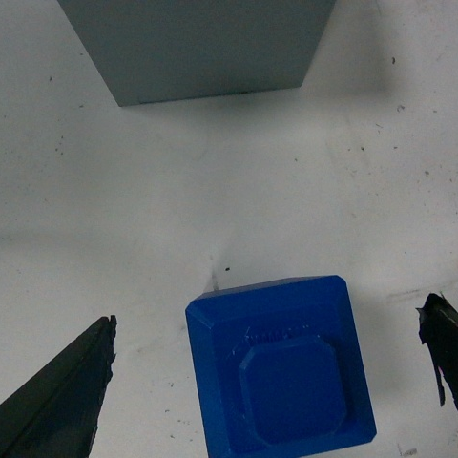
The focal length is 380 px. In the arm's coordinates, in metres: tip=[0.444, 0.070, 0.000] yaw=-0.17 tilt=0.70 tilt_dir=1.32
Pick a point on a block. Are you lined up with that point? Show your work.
Block: pixel (154, 50)
Where the gripper would land if lowered vertically: (253, 318)
Gap right in the image ≈ -0.033 m
Gap up in the image ≈ 0.098 m
Image right, in the arm's axes = (cos(yaw), sin(yaw)) = (cos(-0.17), sin(-0.17)) = (0.986, -0.169)
Image up, in the arm's axes = (-sin(yaw), cos(yaw)) = (0.169, 0.986)
Move = gap right × image right + gap up × image up = -0.033 × (0.986, -0.169) + 0.098 × (0.169, 0.986) = (-0.016, 0.102) m
Goal = tip + move = (0.444, 0.070) + (-0.016, 0.102) = (0.428, 0.172) m
Distance to move = √((-0.016)² + 0.102²) = 0.103 m
Lined up (within 0.02 m)? 0.103 ≥ 0.02, so no
